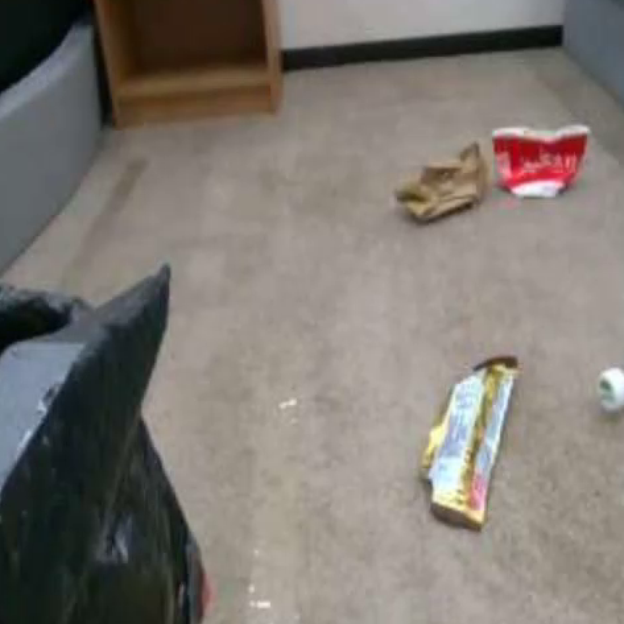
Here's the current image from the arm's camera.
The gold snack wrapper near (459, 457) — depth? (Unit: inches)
It's about 25.9 in away.
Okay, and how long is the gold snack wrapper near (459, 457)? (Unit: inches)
Estimated 6.9 in.
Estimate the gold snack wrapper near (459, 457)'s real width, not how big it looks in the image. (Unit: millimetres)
Roughly 69 mm.
